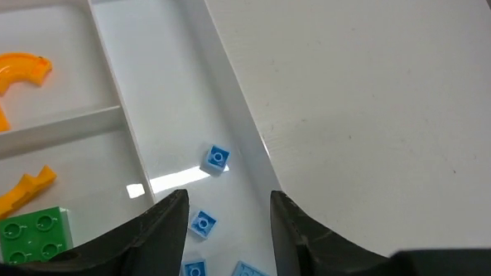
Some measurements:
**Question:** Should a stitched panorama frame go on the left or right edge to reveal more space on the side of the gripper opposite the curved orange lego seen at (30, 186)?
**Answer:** Right.

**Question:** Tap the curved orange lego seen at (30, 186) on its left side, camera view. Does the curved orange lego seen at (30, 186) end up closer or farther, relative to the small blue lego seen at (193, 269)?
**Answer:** Closer.

